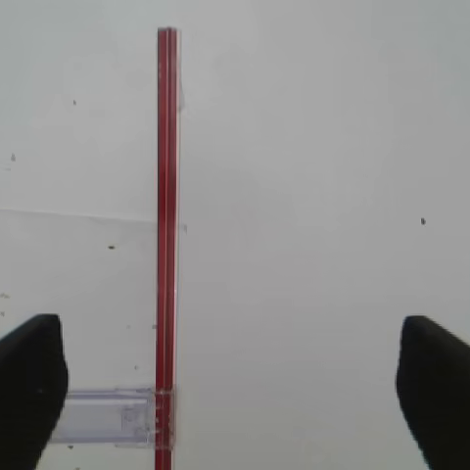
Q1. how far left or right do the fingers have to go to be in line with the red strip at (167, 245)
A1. left 37 millimetres

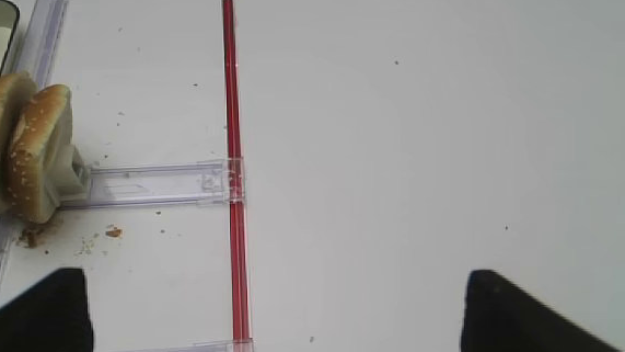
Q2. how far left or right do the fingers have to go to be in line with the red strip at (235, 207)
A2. left 29 millimetres

